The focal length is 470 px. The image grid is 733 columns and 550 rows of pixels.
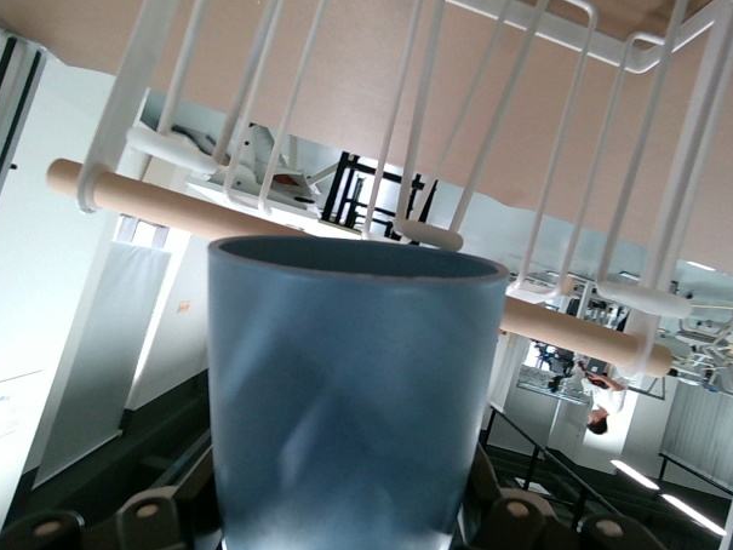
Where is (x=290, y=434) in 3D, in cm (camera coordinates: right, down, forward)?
(-1.8, 3.7, 10.9)

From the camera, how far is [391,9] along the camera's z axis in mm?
286

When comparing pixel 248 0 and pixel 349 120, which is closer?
pixel 248 0

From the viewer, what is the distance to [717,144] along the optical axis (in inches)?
12.86

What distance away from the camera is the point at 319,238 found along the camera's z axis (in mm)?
162

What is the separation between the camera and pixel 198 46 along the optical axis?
43.2 cm

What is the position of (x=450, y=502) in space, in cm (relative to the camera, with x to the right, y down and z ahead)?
(2.2, 6.1, 12.4)

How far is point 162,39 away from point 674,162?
198 millimetres

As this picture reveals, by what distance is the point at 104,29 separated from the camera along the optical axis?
45.8cm

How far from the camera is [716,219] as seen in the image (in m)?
0.470

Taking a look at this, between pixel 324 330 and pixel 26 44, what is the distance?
28.03 inches

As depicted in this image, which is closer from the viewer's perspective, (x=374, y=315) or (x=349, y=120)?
(x=374, y=315)

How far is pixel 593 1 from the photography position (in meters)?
0.228

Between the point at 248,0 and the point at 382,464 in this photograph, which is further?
the point at 248,0

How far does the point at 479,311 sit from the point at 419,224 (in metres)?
0.049

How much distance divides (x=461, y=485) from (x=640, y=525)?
0.040 m

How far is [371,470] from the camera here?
109 millimetres

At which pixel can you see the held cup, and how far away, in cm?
[350, 404], 10.5 cm
